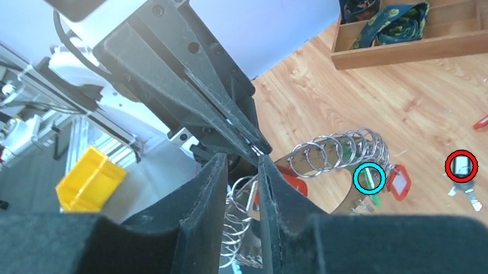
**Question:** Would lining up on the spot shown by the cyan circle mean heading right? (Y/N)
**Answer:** Y

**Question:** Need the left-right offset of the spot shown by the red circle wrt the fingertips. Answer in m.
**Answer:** right by 0.307 meters

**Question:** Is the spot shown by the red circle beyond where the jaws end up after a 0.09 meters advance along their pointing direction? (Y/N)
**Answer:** Y

